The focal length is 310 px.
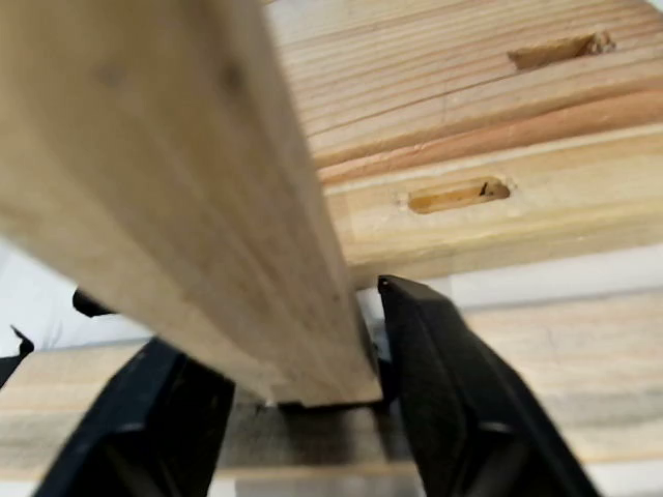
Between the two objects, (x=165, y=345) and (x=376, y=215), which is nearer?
(x=165, y=345)

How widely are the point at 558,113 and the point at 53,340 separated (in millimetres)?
212

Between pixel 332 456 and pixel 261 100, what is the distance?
0.09 m

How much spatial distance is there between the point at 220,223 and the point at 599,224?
0.375 feet

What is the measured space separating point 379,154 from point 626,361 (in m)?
0.10

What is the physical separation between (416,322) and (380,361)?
28mm

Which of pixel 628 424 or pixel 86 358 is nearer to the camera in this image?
pixel 628 424

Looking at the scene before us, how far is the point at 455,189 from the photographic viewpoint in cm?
11.3

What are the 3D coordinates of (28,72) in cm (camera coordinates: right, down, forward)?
(-2.9, -1.9, 3.0)

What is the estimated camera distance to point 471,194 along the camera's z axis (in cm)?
11.2

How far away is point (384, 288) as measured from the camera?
0.318ft

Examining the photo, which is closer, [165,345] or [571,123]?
[165,345]

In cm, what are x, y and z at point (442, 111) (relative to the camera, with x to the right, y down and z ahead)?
(4.5, -6.1, 12.3)

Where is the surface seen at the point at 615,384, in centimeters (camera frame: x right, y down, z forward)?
(7.4, 3.0, 7.9)

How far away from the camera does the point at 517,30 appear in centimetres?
14.4

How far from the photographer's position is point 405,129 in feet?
0.40

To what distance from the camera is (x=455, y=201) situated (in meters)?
0.11

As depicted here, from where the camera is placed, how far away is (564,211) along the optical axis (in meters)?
0.10

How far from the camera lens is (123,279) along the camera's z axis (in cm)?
4.5

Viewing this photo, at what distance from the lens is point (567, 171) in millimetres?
107

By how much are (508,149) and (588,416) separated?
89 millimetres
